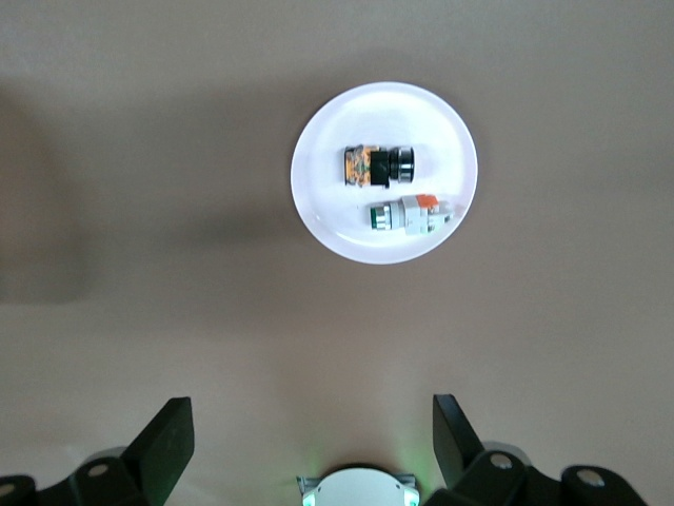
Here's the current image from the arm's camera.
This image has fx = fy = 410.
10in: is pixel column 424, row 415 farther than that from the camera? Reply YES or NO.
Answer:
YES
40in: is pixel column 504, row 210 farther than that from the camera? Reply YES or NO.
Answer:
NO
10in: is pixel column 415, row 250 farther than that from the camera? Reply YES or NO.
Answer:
YES
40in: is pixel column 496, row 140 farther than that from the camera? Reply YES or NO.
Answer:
NO
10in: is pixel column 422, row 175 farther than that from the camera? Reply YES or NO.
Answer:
YES
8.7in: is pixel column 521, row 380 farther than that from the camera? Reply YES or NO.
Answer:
YES
